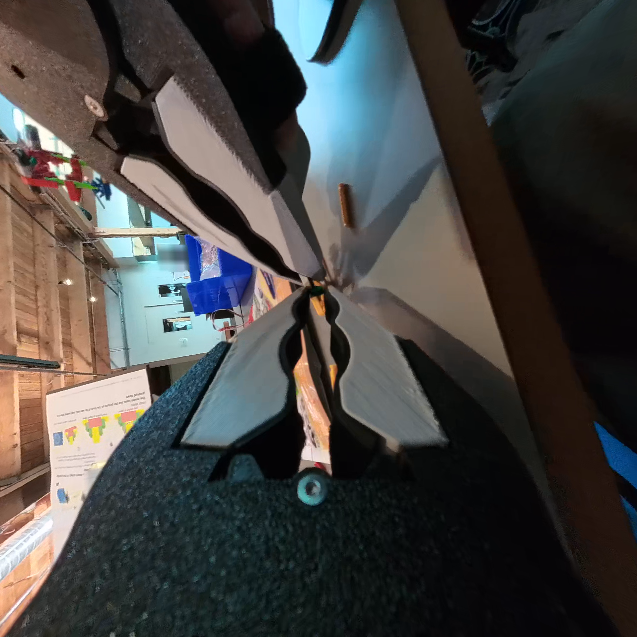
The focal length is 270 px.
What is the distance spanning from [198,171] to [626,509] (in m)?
0.183

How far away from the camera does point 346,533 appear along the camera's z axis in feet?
0.149

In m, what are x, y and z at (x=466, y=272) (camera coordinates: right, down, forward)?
(0.052, -0.016, 0.093)

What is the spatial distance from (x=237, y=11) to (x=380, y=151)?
7.1 cm

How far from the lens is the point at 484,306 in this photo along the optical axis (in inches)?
3.50

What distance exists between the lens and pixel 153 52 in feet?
0.237

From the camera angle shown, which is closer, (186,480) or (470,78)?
(186,480)

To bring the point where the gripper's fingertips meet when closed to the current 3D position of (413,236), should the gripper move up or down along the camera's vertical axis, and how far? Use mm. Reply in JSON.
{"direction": "up", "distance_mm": 19}

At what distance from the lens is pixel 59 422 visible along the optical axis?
18.72 inches

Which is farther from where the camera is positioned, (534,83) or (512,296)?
(534,83)

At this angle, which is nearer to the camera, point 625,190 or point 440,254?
point 440,254

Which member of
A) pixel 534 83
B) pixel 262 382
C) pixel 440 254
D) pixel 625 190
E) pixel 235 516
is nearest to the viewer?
pixel 235 516

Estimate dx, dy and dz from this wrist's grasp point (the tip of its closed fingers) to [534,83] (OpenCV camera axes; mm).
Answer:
(124, -119, 2)

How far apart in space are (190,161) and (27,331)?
632.8 cm

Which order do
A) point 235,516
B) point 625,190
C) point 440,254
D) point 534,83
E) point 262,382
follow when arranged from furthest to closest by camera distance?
point 534,83 → point 625,190 → point 440,254 → point 262,382 → point 235,516

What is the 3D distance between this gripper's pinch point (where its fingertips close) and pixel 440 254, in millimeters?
69

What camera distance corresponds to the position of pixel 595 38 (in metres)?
0.135

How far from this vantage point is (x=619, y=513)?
79mm

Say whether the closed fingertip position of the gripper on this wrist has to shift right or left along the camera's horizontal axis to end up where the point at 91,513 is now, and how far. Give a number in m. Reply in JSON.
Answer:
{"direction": "left", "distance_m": 0.044}

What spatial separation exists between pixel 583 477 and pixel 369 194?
5.34 inches

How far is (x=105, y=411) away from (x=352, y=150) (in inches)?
20.42

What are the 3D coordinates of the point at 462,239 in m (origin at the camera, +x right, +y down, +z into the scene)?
(0.050, -0.028, 0.093)

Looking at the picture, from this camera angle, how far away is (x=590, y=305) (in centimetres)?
13.2

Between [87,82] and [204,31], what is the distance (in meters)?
0.043

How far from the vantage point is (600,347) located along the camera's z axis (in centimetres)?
12.3

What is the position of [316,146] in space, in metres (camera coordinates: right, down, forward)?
(-0.001, -0.118, 0.183)

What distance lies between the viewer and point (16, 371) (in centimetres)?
354.0
